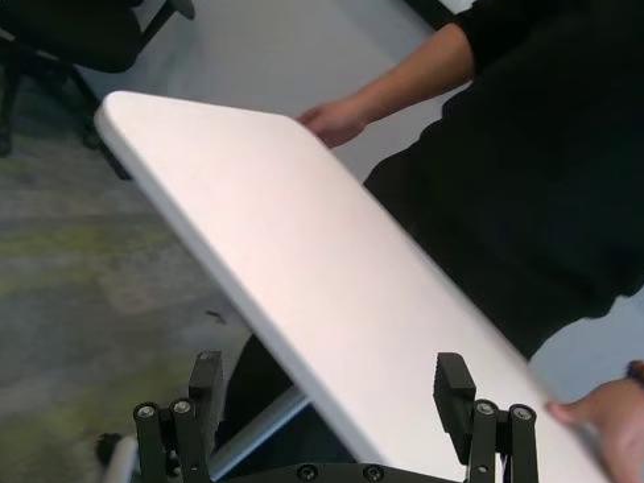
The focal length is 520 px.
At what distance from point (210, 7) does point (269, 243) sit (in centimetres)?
142.7

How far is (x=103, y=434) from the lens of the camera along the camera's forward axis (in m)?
1.07

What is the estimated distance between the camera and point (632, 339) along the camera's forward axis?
116.7 centimetres

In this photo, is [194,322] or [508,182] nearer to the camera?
[508,182]

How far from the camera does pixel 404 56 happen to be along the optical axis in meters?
1.33

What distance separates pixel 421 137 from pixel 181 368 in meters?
0.92

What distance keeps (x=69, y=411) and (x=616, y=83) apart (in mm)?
1120

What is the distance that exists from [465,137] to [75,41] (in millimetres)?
1075

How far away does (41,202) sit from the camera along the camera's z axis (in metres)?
1.41

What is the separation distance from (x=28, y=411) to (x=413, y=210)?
2.803ft

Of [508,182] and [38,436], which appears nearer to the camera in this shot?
[508,182]

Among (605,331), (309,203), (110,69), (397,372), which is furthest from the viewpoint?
(110,69)

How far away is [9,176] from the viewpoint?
139.6 centimetres

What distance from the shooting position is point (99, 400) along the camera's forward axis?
3.727 feet

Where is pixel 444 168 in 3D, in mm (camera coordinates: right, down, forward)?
(164, -99, 707)

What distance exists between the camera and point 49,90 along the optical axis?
167.9cm

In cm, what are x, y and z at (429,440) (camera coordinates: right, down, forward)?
(8.1, 14.9, 40.0)

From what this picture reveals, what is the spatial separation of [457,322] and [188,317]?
1.05m

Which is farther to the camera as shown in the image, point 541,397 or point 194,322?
point 194,322

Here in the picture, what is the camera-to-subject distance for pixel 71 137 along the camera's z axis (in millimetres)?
1703

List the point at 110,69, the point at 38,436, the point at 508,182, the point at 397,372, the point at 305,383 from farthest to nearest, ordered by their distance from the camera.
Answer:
the point at 110,69
the point at 38,436
the point at 508,182
the point at 397,372
the point at 305,383

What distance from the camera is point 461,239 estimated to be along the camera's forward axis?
702mm

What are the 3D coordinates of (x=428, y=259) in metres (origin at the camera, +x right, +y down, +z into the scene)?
(0.142, 0.023, 0.707)
